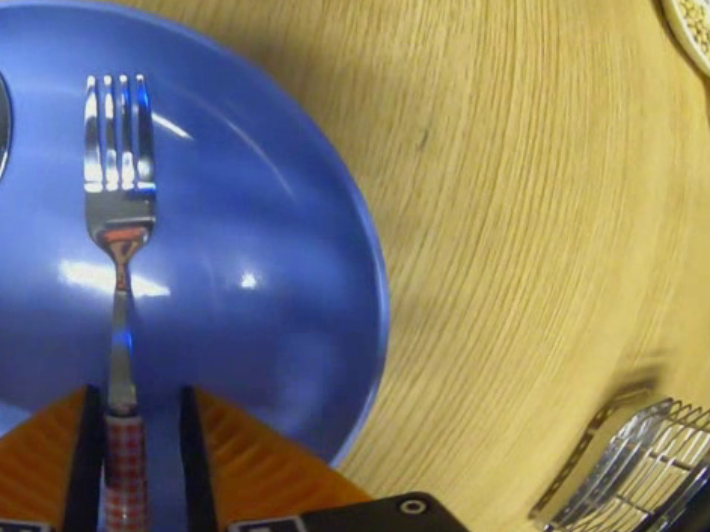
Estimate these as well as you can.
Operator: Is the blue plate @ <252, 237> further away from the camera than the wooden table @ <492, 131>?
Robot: no
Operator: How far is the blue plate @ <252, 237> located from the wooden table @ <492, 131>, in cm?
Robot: 11.3 cm or so.
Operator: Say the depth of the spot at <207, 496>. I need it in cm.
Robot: It's about 9.6 cm away.
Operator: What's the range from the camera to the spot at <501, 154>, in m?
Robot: 0.197 m.
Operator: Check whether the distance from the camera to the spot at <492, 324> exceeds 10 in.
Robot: no
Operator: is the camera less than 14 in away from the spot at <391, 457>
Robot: yes
